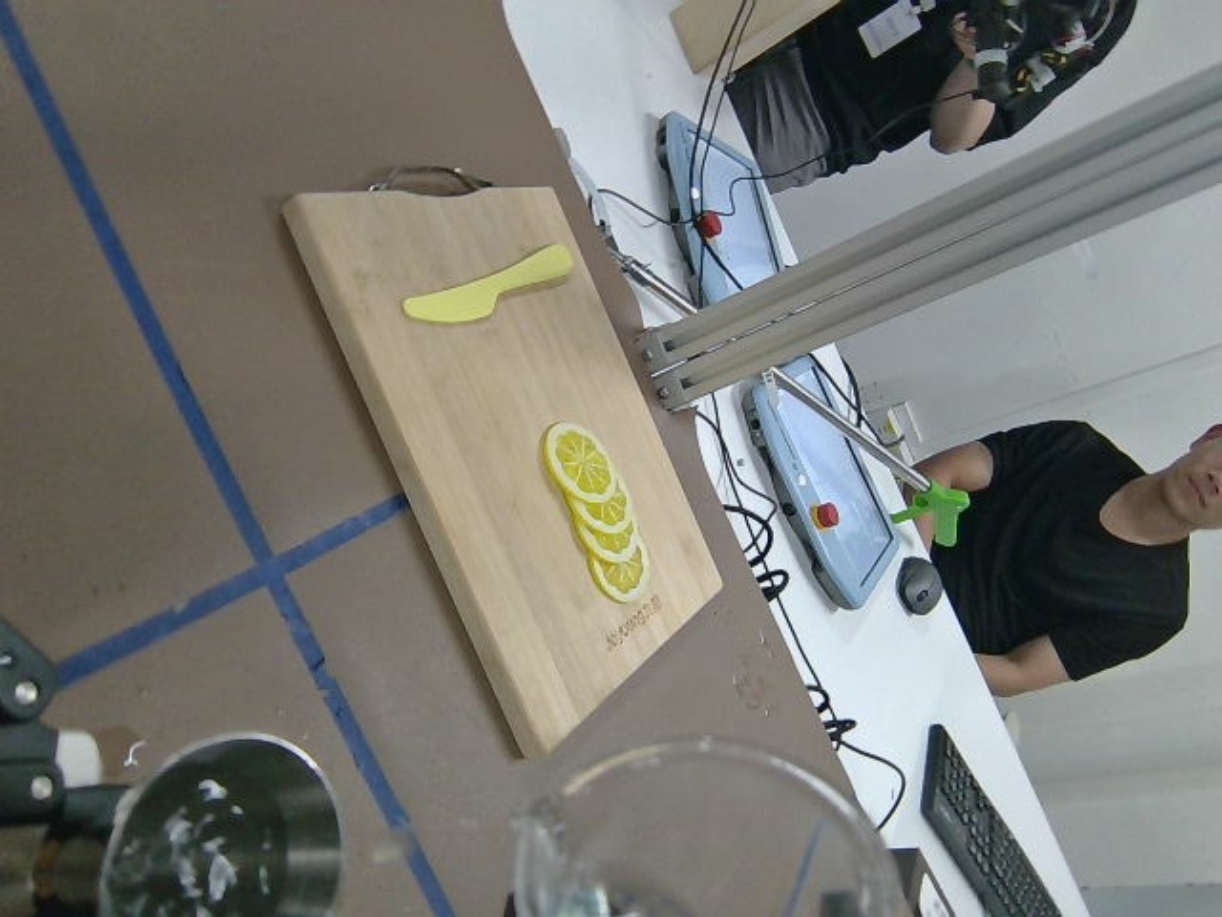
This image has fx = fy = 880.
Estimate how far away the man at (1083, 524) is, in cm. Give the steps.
Actual span: about 45.1 cm
Edges: (1063, 423), (1111, 666)
Apparent span = sqrt((1111 - 1063)^2 + (666 - 423)^2) = 248 px
Depth = focal length * actual span / apparent span = 880 * 45.1 / 248 = 160.0 cm
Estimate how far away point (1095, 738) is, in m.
2.351
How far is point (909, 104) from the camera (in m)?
1.491
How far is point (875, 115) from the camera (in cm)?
151.3
